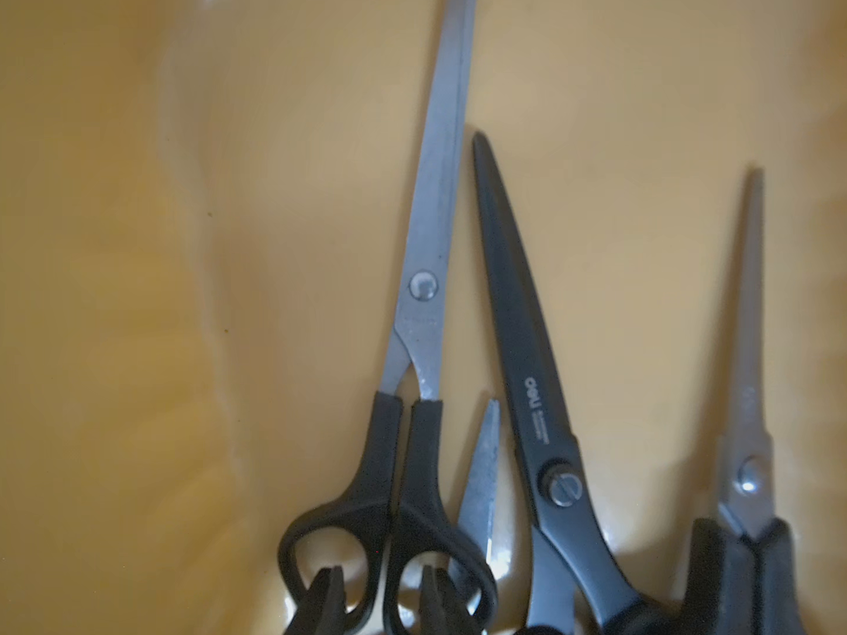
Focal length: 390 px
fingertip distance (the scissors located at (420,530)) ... 1.2 cm.
